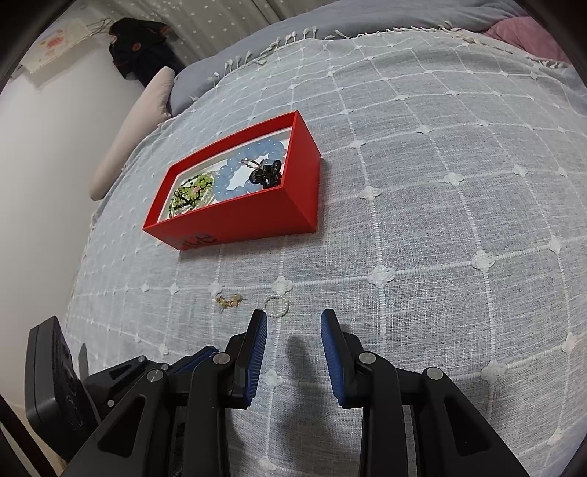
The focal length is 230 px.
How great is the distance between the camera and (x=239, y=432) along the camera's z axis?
0.132 metres

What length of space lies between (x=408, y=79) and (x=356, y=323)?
0.310 metres

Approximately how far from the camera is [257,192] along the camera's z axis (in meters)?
0.138

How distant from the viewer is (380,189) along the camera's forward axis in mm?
164

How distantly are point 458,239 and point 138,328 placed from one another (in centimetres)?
35.1

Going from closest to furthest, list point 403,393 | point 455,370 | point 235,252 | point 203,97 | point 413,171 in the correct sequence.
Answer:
point 403,393 < point 455,370 < point 413,171 < point 235,252 < point 203,97

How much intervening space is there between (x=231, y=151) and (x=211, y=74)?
632mm

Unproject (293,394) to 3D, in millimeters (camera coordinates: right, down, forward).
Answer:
(-1, 90, 131)

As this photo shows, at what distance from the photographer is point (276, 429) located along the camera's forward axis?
0.123m

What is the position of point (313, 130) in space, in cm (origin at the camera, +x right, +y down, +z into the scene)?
(2.2, -14.7, 23.0)

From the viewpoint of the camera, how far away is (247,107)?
34.9 cm

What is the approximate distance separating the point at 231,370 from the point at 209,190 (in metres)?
0.170

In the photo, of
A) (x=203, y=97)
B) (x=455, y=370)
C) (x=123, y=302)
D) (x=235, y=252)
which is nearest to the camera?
(x=455, y=370)

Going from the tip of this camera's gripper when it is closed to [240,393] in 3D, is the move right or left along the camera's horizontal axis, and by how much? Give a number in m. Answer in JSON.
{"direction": "left", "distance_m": 0.019}

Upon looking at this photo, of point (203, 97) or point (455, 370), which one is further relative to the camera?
point (203, 97)

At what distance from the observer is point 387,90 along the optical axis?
0.211 meters

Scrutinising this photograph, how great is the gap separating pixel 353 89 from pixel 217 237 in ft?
0.863

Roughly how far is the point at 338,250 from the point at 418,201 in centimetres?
7.1

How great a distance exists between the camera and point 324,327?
110 millimetres

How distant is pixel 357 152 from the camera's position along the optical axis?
7.50 inches

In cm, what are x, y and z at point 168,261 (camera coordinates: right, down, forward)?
(-15.9, 0.4, 25.6)

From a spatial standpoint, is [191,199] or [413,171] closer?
[413,171]

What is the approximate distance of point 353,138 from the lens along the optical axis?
0.656 feet

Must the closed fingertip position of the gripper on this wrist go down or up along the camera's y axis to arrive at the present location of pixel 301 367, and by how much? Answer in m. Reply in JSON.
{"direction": "down", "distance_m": 0.035}

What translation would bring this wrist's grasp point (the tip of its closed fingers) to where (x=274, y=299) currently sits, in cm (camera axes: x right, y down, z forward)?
(-1.6, -0.5, 3.9)

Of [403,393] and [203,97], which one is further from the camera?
[203,97]

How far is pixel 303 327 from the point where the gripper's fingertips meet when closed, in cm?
2.2
